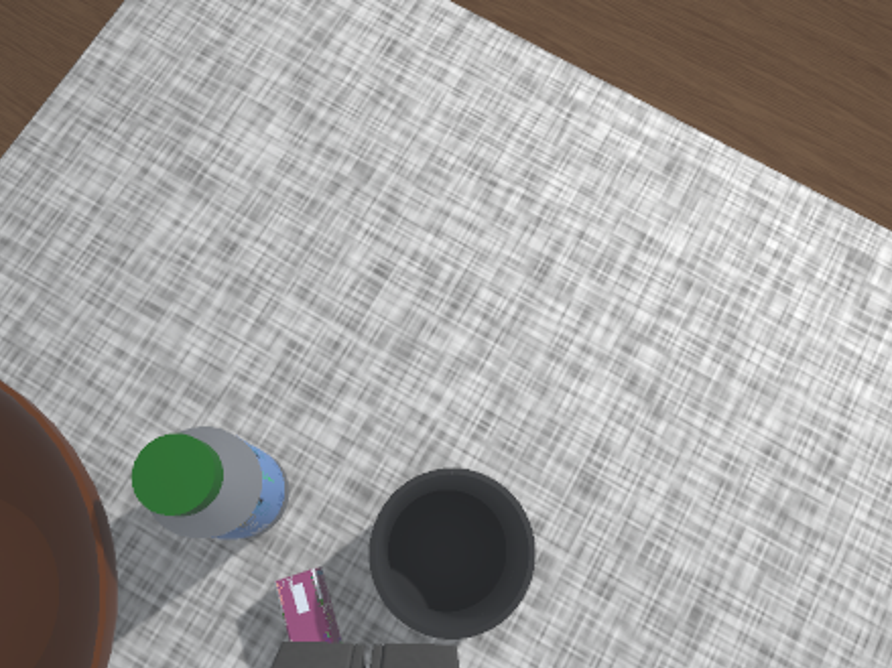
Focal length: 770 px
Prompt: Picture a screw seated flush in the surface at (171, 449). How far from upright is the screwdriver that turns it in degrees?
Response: 0

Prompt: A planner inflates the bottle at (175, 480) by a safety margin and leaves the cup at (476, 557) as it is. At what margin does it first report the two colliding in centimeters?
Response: 5

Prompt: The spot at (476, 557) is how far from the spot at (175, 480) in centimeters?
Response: 17

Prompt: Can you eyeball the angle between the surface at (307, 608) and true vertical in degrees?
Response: 90

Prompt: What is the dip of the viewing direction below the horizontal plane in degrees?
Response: 75

